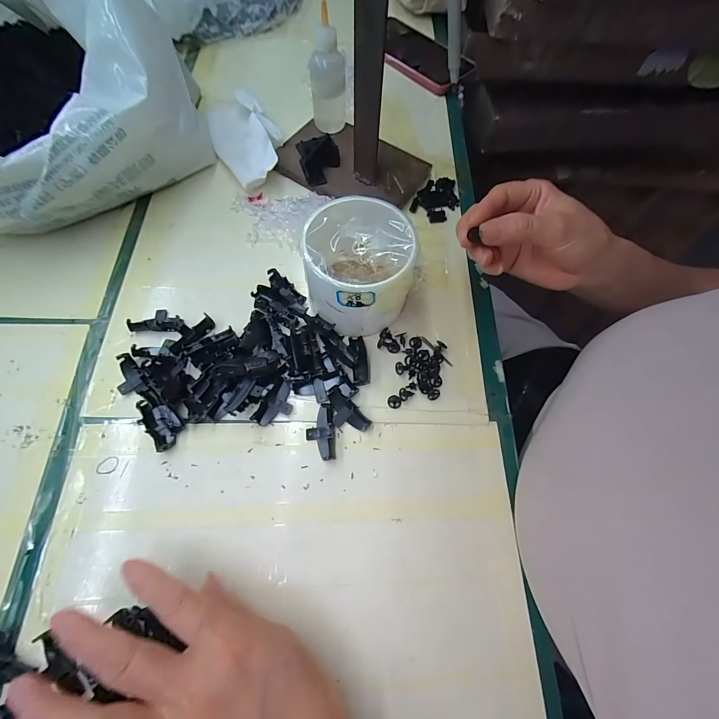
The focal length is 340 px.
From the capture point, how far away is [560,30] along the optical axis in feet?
1.511

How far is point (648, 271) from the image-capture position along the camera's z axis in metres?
0.290

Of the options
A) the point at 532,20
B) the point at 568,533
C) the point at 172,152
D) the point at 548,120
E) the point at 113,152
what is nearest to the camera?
the point at 568,533

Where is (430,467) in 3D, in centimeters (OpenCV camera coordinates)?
(5.4, 8.2, 26.1)

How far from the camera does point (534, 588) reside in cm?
23.1

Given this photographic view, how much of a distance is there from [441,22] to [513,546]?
0.667 m

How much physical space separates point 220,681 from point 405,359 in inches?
8.85

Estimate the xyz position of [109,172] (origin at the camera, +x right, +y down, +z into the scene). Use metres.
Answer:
(-0.209, -0.156, 0.287)

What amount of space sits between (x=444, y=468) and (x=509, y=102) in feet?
1.858

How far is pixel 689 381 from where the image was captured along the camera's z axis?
0.253 m

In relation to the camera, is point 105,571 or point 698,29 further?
point 698,29

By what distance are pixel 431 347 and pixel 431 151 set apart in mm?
243

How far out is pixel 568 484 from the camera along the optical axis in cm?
27.2

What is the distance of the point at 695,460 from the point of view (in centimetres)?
24.0

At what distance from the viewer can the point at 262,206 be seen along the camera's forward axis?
1.148ft

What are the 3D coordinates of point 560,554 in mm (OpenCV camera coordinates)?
(143, 138, 244)

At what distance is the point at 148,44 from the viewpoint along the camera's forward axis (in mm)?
278

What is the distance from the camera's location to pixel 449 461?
263mm

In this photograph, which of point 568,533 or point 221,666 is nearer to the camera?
point 221,666

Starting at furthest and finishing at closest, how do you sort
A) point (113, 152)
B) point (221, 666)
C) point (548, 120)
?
1. point (548, 120)
2. point (113, 152)
3. point (221, 666)

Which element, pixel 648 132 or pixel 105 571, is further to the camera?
pixel 648 132

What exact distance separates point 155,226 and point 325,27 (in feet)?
0.782

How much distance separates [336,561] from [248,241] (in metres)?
0.289
